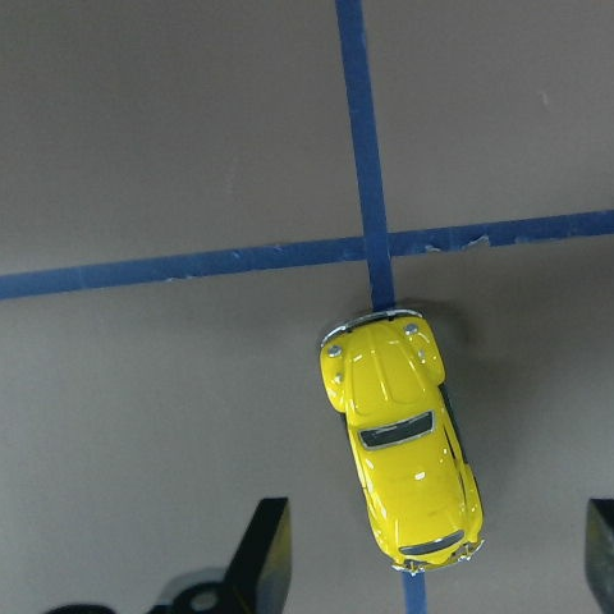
<question>How far does the car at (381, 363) lie from the point of view of this shot?</question>
<answer>8 inches</answer>
<question>To grab the car, do I steer left or right?</question>
<answer>left</answer>
